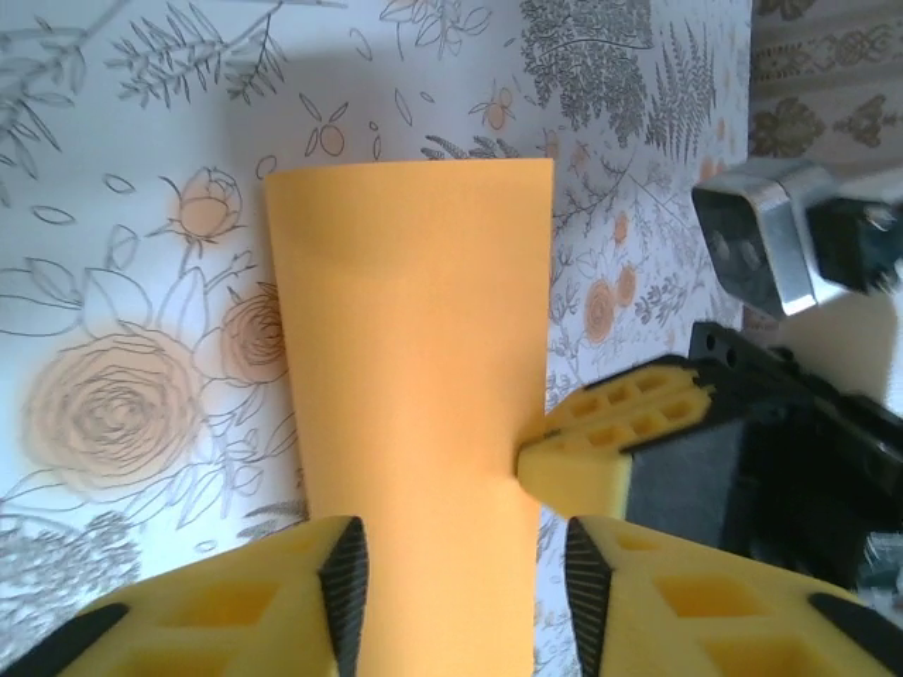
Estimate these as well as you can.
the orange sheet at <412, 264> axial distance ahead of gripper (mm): 66
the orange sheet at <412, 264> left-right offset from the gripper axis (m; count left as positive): 0.013
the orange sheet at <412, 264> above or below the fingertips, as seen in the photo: above
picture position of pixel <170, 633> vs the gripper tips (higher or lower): lower
